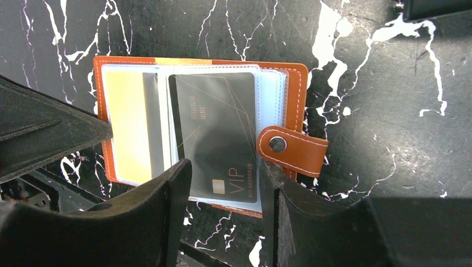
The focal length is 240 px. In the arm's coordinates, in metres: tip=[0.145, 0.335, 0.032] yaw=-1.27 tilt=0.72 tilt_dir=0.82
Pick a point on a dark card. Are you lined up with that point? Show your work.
Dark card: at (212, 97)
Going straight down, the gripper lands at: (228, 160)
Gap right in the picture ≈ -0.010 m
Gap up in the picture ≈ 0.040 m
Picture right, in the arm's axes = (cos(yaw), sin(yaw)) = (cos(-1.27), sin(-1.27)) = (0.296, -0.955)
Picture up, in the arm's axes = (-sin(yaw), cos(yaw)) = (0.955, 0.296)
Move = gap right × picture right + gap up × picture up = -0.010 × (0.296, -0.955) + 0.040 × (0.955, 0.296) = (0.035, 0.021) m
Goal = tip + move = (0.145, 0.335) + (0.035, 0.021) = (0.180, 0.356) m
Length of the move = √(0.035² + 0.021²) = 0.041 m
Lined up (within 0.02 m)? 0.041 ≥ 0.02, so no
